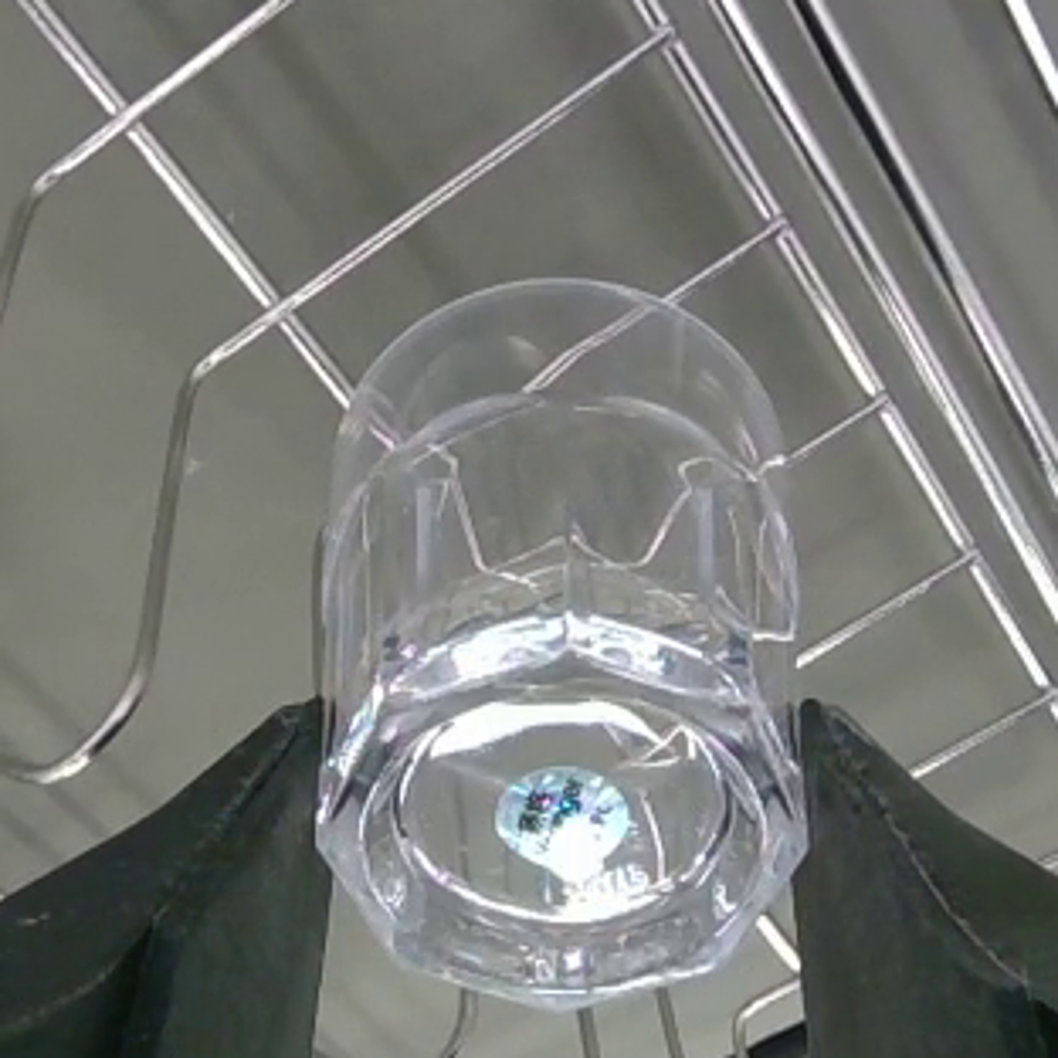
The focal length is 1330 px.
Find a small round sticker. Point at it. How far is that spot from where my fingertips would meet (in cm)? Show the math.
Where the fingertips would meet: pixel (561, 739), depth ≈ 14.9 cm
Small round sticker: pixel (561, 818), depth ≈ 13.4 cm
Ahead = object depth − fingertip depth = 13.4 − 14.9 = -1.5 cm
Right of the fingertips ≈ 0.0 cm
Down from the fingertips ≈ 0.6 cm
Total distance = √(ahead² + right² + down²) = √((-1.5)² + 0.0² + 0.6²) = 1.6 cm
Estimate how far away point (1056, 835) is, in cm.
25.6
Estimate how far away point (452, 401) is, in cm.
15.0
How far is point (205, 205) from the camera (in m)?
0.192
